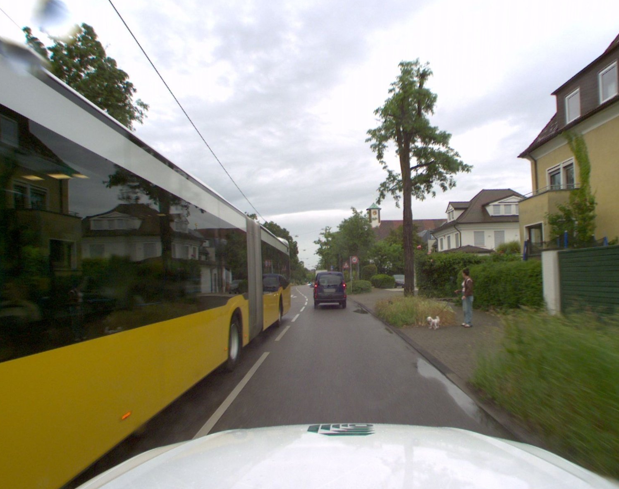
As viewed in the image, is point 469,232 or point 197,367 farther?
point 469,232

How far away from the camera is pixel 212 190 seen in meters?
6.08

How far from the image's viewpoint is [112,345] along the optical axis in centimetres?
304

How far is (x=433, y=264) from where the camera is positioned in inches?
958

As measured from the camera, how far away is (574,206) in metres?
18.0

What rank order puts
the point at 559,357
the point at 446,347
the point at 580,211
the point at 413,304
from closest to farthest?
the point at 559,357 → the point at 446,347 → the point at 413,304 → the point at 580,211

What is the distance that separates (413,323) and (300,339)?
354cm

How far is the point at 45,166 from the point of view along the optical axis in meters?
4.50

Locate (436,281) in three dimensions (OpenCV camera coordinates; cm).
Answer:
(810, 235, 2473)

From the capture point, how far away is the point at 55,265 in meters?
6.16

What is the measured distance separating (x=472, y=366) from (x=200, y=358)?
11.5 feet

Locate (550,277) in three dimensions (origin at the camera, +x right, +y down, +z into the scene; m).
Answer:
(6.25, 0.86, 9.91)

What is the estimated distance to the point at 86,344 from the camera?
274 cm

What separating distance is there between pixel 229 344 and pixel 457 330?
6.02 metres

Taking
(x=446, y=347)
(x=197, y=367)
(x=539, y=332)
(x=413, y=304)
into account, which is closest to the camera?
(x=539, y=332)

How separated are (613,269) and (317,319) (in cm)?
932

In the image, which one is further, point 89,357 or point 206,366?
point 206,366

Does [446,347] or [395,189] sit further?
[395,189]

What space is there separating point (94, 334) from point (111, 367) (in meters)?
0.31

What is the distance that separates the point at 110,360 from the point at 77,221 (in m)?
3.94

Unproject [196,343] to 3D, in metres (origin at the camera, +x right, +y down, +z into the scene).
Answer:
(-1.32, 1.17, 4.80)

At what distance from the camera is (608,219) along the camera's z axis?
1629 cm

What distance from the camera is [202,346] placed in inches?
200
